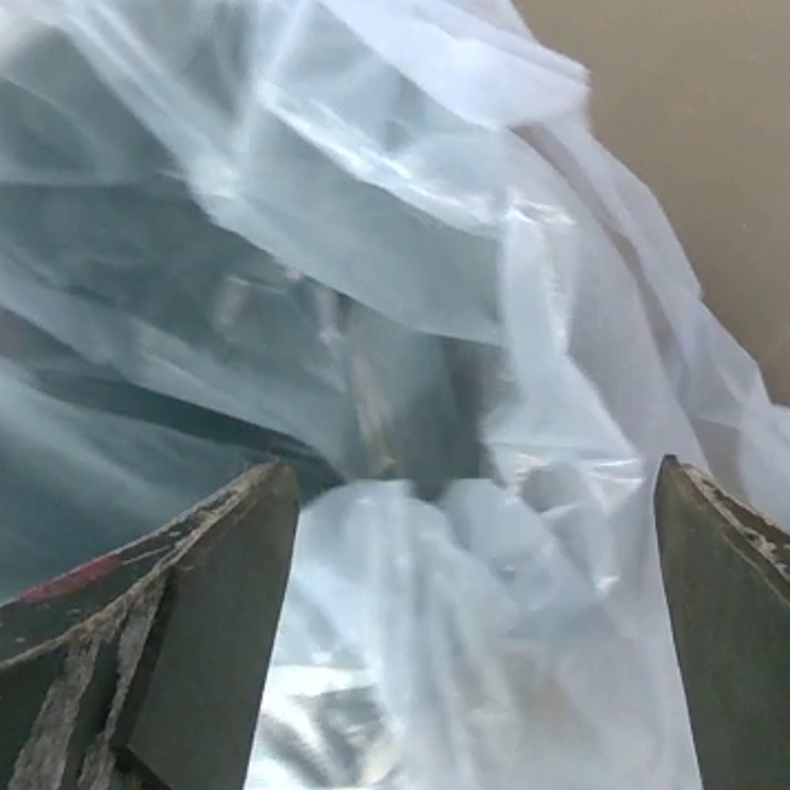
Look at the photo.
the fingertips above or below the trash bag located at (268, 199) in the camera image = below
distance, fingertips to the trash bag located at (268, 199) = 3.9 in
